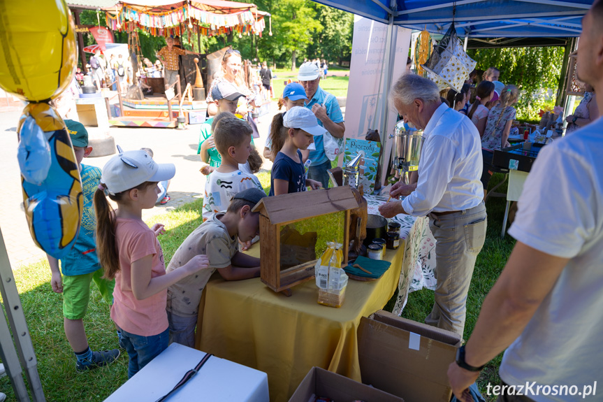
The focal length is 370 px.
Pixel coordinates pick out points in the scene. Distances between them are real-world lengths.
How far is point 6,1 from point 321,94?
3.17 m

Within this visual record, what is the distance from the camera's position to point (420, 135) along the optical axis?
3170 mm

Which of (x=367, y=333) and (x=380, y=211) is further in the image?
(x=380, y=211)

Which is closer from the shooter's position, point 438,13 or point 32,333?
point 32,333

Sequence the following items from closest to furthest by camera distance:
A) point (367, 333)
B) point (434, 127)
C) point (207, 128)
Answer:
point (367, 333), point (434, 127), point (207, 128)

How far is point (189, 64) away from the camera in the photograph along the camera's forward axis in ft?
39.0

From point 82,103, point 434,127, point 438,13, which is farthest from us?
point 82,103

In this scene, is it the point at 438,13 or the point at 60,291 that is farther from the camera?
the point at 438,13

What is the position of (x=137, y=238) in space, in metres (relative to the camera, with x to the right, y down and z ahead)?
(-0.70, 0.16, 1.59)

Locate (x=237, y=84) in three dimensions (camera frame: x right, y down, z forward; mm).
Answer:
(-1088, -1975, 6285)

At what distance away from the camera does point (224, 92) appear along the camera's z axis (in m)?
3.54

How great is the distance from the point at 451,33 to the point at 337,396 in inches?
149

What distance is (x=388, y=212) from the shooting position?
239cm

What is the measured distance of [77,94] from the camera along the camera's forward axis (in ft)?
30.8

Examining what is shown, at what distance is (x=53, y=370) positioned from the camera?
2.48 m

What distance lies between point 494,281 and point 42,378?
3806 mm

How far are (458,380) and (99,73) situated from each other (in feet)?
48.7

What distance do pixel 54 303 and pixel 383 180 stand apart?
339cm

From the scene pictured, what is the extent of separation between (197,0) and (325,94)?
773cm

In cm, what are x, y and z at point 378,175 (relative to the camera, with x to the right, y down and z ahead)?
(82, -28, 396)

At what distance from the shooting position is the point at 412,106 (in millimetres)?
2266

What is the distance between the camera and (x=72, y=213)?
44.0 inches

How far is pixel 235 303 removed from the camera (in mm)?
1823
